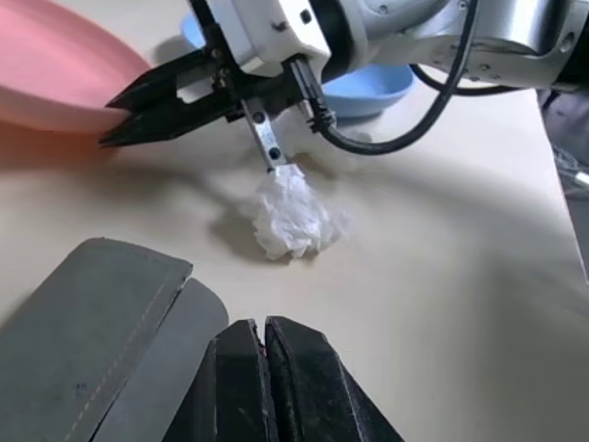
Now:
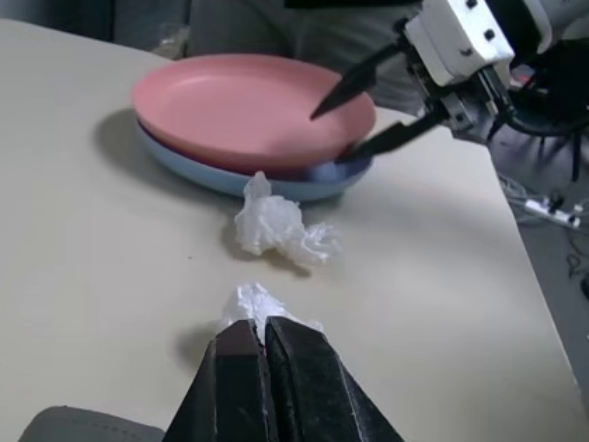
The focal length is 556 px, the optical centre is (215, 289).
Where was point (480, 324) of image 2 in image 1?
[505, 236]
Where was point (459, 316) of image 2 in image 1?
[485, 227]
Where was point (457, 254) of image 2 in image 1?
[491, 176]
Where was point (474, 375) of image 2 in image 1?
[493, 277]
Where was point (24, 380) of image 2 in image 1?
[65, 236]
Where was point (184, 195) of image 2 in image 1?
hidden
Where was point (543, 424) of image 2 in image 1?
[556, 323]
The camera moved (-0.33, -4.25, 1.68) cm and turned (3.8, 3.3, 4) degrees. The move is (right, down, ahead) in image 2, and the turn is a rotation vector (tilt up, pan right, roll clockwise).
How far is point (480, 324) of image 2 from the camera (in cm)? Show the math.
Match in image 1: (505, 236)
Lens distortion: small
Without the rotation = (505, 236) rotated by (-3.8, -3.3, -4) degrees = (461, 256)
Parallax in y = 256 - 324 = -68 px
Pixels from centre = 256 - 289 = -33 px
Depth = (focal length * move down - pixels from centre * move ahead) / parallax = (556 * (-4.25) - (-33) * 1.68) / (-68) = (-2363 - (-55.44)) / (-68) = -2307.56 / (-68) = 33.9 cm
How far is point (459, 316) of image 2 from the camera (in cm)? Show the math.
Match in image 1: (485, 227)
Lens distortion: small
Without the rotation = (485, 227) rotated by (-3.8, -3.3, -4) degrees = (441, 248)
Parallax in y = 248 - 316 = -68 px
Pixels from centre = 248 - 289 = -41 px
Depth = (focal length * move down - pixels from centre * move ahead) / parallax = (556 * (-4.25) - (-41) * 1.68) / (-68) = (-2363 - (-68.88)) / (-68) = -2294.12 / (-68) = 33.7 cm
